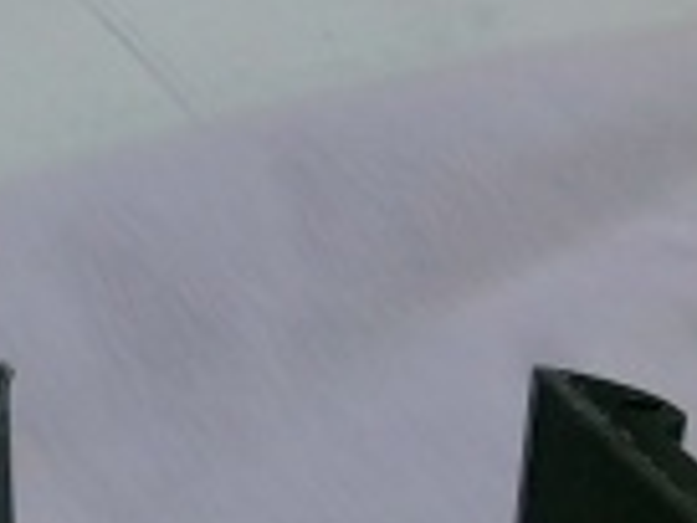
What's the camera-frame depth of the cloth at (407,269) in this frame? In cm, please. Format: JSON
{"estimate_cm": 25}
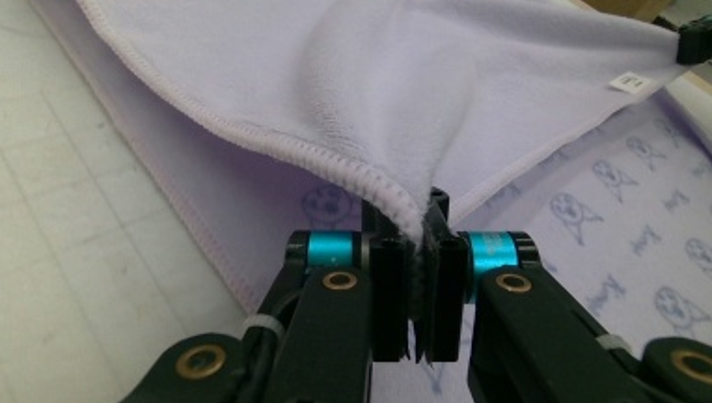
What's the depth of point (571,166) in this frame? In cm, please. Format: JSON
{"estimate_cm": 23}
